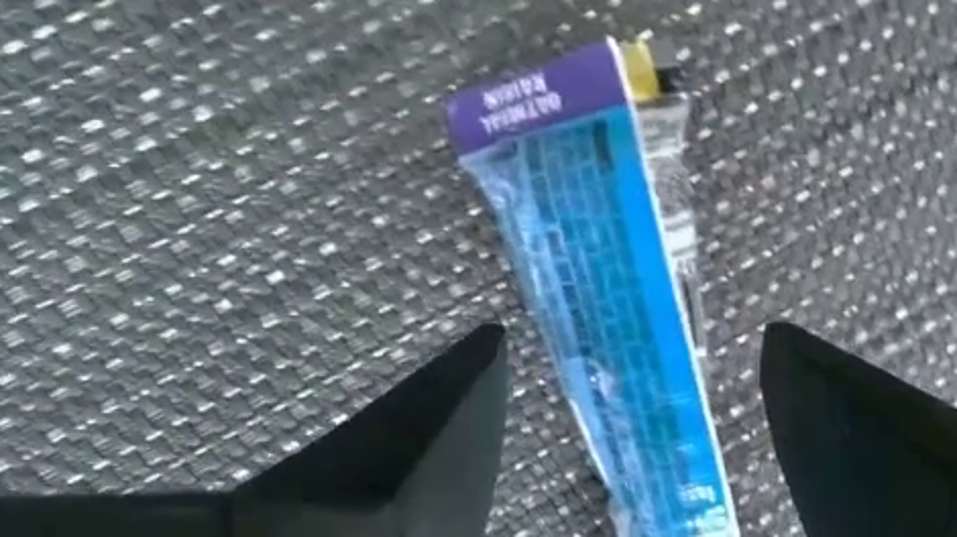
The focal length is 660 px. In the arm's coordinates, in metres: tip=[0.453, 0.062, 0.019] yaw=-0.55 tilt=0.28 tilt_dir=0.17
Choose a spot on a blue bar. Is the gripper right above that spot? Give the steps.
Blue bar: pixel (611, 255)
Where the gripper would land: (635, 349)
Gap right in the picture ≈ -0.004 m
Gap up in the picture ≈ 0.015 m
Picture right, in the arm's axes = (cos(yaw), sin(yaw)) = (cos(-0.55), sin(-0.55)) = (0.853, -0.523)
Picture up, in the arm's axes = (-sin(yaw), cos(yaw)) = (0.523, 0.853)
Move = gap right × picture right + gap up × picture up = -0.004 × (0.853, -0.523) + 0.015 × (0.523, 0.853) = (0.004, 0.015) m
New position = tip + move = (0.453, 0.062) + (0.004, 0.015) = (0.457, 0.077) m
Distance to move = √(0.004² + 0.015²) = 0.016 m
Lined up (within 0.02 m)? 0.016 < 0.02, so yes
